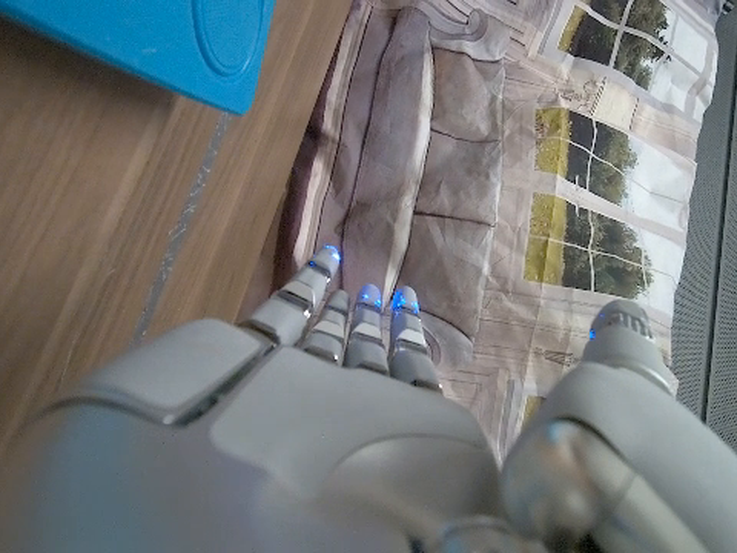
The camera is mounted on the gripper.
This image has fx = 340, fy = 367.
What's the straight distance from the spot at 201,171 over to the toy piano near 160,37 (millimeters)?
=> 167 mm
Between the spot at 201,171 and the toy piano near 160,37, which is nearer the lens?
=> the toy piano near 160,37
Straight-line distance, the spot at 555,255 to the spot at 126,226 (millimeters)?
=> 593 mm
Find out if the spot at 315,231 is farther than 1000 mm from the camera
(Y/N)
=> N
Quick one: depth of the spot at 126,226 (millimeters)?
=> 240 mm
Looking at this photo, what's the depth of the spot at 201,192 (millimeters)?
=> 324 mm
Which sits further from the lens, the spot at 555,255 or the spot at 105,43?
=> the spot at 555,255
